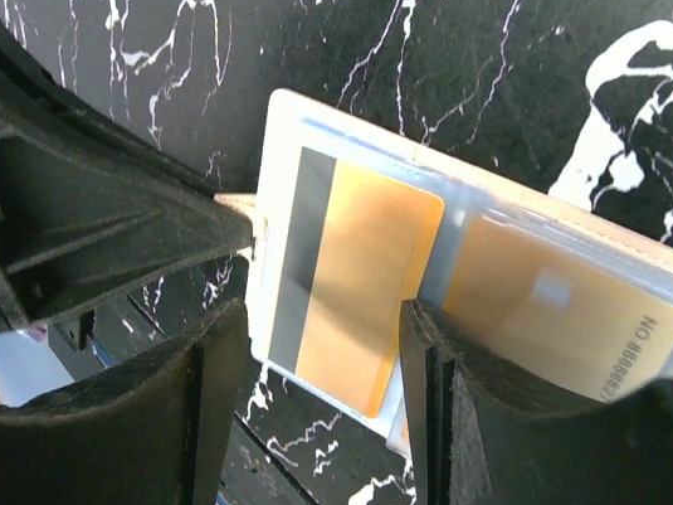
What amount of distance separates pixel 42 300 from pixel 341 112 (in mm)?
114

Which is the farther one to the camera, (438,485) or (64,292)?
(64,292)

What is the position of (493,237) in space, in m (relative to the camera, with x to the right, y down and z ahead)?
(0.041, -0.004, 0.129)

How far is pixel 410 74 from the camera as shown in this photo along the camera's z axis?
5.42 inches

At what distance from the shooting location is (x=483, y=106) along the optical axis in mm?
127

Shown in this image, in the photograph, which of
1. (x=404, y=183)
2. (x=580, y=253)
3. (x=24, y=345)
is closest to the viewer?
(x=580, y=253)

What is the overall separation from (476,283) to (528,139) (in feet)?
0.13

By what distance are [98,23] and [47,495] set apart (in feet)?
0.77

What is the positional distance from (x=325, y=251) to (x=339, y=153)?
0.03 metres

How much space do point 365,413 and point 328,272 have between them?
0.175ft

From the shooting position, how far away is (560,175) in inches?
4.71

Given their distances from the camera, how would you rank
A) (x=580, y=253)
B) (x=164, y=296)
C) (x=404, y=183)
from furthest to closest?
(x=164, y=296) → (x=404, y=183) → (x=580, y=253)

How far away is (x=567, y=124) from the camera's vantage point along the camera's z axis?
0.379 ft

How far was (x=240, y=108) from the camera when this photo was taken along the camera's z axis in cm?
18.4

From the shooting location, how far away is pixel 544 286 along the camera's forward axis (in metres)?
0.12

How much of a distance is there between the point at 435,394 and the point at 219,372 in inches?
1.89

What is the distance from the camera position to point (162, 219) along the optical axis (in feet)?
0.55

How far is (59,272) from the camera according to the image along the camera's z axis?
0.542ft

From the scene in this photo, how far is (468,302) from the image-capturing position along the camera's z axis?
13.7 centimetres

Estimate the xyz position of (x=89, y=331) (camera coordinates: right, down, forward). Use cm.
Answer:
(-16.7, 5.4, 33.8)

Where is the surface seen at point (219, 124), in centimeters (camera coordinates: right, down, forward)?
(-4.6, -5.0, 19.5)

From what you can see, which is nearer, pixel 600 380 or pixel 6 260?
pixel 600 380
